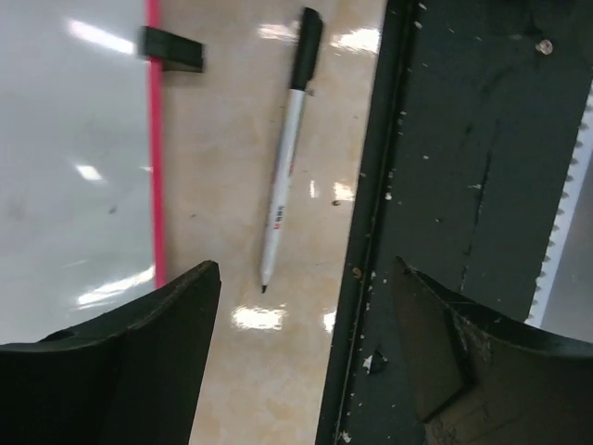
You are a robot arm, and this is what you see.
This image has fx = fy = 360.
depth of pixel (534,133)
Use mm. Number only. 224
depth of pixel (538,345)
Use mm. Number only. 75
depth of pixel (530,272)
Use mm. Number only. 245
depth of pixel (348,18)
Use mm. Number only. 209
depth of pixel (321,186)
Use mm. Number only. 230
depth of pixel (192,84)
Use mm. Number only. 211
